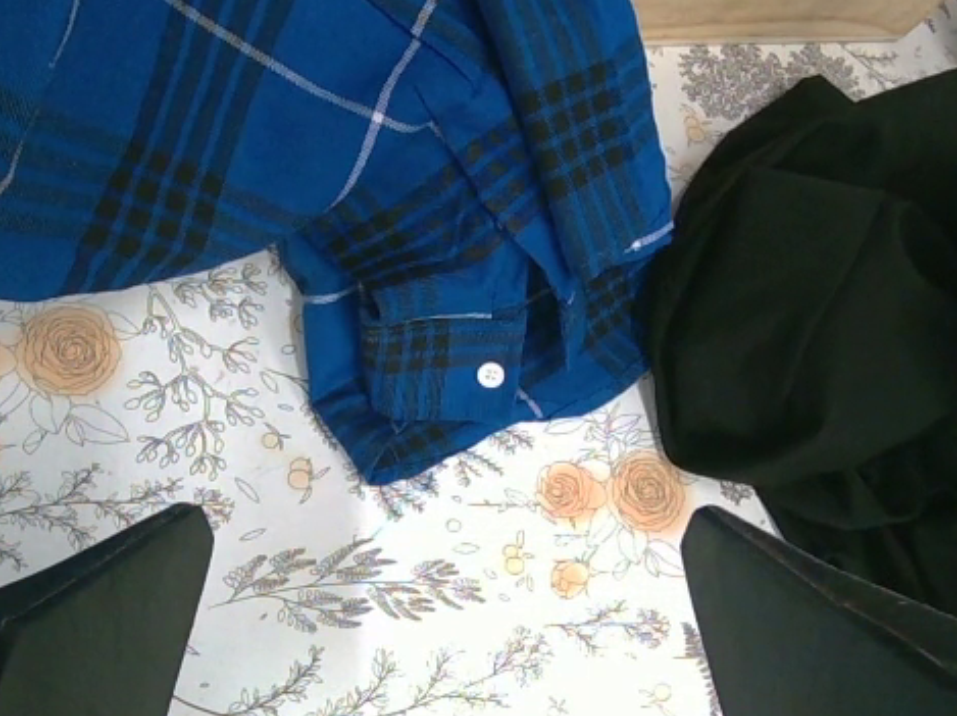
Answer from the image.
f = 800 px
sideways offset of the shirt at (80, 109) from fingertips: 10 cm left.
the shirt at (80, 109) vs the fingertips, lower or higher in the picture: Higher.
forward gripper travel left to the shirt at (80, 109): 12 cm.
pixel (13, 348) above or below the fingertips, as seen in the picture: Above.
